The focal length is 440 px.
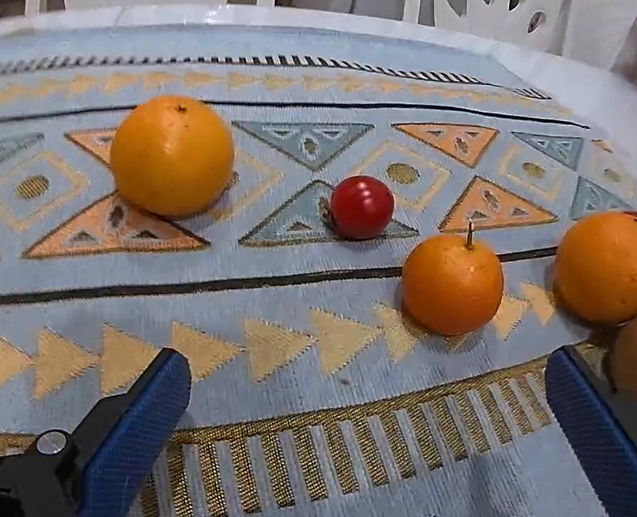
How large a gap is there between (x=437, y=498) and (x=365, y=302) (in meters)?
0.083

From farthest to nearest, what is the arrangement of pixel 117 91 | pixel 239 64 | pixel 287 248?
pixel 239 64, pixel 117 91, pixel 287 248

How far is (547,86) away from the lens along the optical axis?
441 millimetres

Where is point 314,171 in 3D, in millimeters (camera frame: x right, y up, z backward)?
(-2, 45, -225)

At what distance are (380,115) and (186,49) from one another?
0.167 meters

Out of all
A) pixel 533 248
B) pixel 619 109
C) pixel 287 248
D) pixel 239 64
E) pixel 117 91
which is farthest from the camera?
pixel 619 109

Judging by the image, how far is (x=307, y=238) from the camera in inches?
7.71

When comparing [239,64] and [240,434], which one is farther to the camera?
[239,64]

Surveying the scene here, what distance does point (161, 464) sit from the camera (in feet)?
0.396

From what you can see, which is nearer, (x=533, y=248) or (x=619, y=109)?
(x=533, y=248)

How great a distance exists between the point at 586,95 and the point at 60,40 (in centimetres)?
60.7

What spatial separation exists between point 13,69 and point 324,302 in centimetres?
28.8

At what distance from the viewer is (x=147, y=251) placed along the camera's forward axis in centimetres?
17.4

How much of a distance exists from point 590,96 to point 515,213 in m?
0.383

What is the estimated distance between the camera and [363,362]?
159 millimetres

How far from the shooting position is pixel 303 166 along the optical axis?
22.6 cm

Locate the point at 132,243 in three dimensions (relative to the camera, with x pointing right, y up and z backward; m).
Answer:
(-0.080, 0.006, -0.175)

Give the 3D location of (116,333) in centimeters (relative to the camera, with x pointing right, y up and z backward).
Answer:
(-7.5, -2.8, -14.7)

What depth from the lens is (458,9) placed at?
58.2 cm

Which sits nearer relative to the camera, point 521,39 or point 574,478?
point 574,478

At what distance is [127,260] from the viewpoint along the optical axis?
0.169 meters

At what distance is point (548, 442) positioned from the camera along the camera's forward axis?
0.470 feet

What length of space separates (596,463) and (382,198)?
14.1cm
